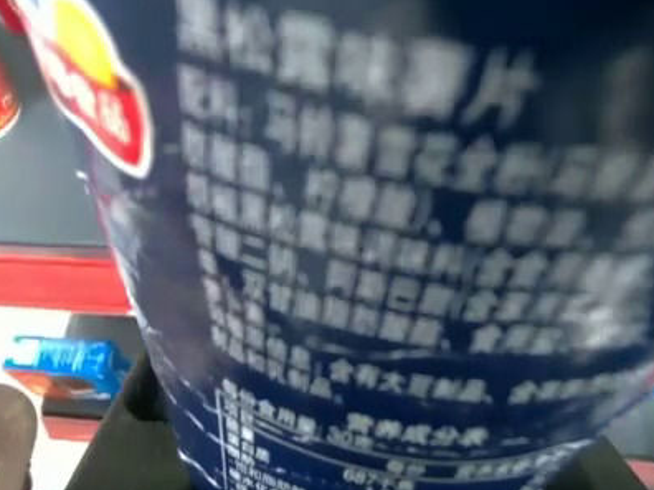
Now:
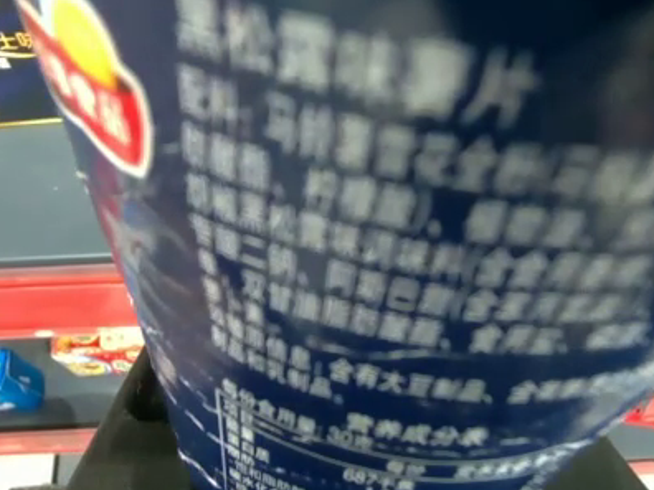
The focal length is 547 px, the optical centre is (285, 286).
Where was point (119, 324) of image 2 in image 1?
hidden
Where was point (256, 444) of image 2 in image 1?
on the gripper
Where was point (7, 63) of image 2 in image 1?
hidden
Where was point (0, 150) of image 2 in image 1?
hidden
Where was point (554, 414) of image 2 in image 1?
on the gripper
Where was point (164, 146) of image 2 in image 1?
on the gripper
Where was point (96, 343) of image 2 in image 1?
hidden
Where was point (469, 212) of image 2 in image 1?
on the gripper
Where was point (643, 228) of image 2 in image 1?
on the gripper
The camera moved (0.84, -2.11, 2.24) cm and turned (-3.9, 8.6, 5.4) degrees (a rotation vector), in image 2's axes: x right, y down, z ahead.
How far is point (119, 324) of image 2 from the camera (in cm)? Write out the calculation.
Match in image 1: hidden, so can't triangulate
Depth ≈ 29.7 cm
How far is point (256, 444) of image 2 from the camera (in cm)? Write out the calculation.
Match in image 1: it moves with the camera, so can't triangulate
Depth ≈ 5.9 cm
